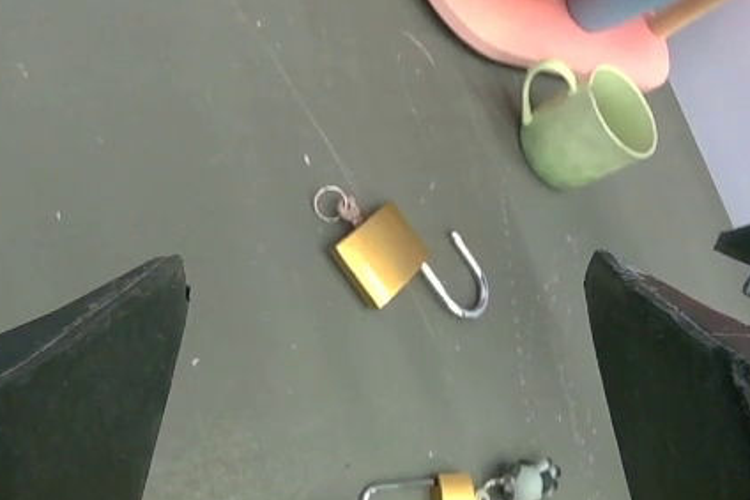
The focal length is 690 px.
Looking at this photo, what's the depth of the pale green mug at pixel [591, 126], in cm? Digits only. 57.0
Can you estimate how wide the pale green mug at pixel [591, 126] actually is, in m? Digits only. 0.119
